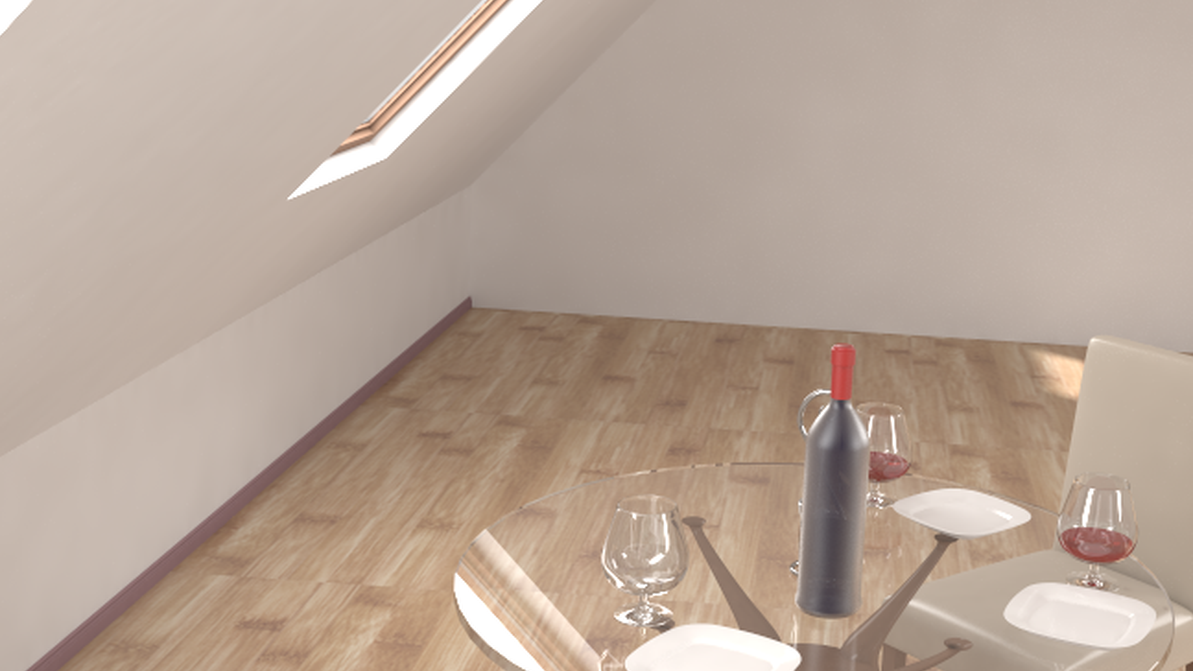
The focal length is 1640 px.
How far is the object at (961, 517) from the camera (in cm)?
307.2
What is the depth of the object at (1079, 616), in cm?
262.0
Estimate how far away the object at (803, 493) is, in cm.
275.0
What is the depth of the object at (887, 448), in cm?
314.8
